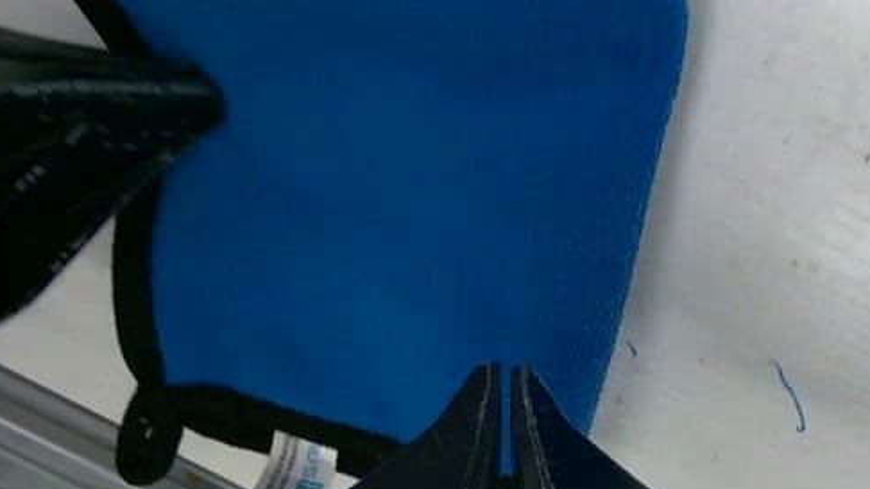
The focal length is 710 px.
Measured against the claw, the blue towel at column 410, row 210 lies left.
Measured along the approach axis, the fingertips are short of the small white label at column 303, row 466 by 0.014 m.
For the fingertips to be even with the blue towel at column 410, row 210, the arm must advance 0.054 m.
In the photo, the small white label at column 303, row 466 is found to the left of the gripper.
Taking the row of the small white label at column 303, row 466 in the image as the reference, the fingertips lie above it.
